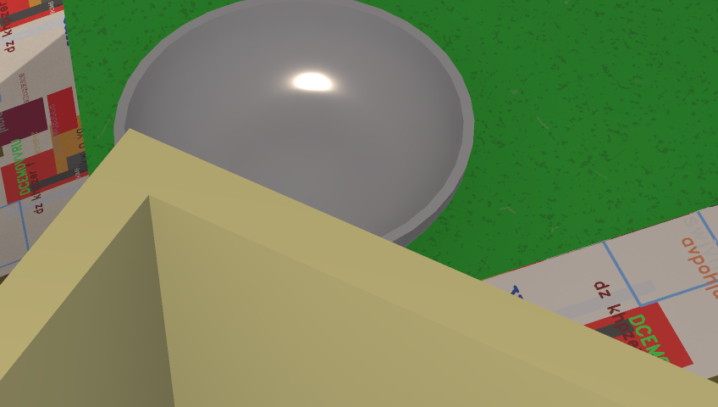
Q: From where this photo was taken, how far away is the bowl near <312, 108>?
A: Approx. 715 mm.
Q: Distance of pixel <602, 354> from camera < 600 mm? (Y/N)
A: Y.
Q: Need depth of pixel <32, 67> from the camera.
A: Approx. 586 mm.
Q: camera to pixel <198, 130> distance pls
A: Approx. 707 mm.
